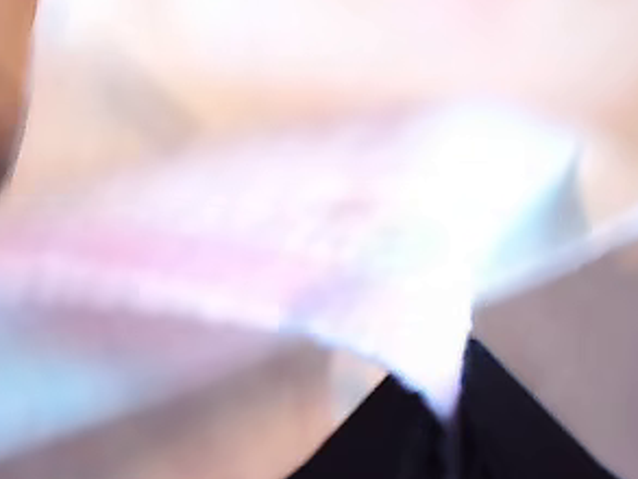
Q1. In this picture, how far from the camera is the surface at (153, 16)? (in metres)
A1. 0.318 m.

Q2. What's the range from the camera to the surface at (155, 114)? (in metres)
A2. 0.318 m.

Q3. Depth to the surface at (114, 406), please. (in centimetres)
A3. 31.6 cm.

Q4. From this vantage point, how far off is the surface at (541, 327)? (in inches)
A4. 12.3 in.

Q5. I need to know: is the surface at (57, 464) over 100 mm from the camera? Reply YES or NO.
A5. YES.

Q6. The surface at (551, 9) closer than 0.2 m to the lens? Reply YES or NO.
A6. NO.

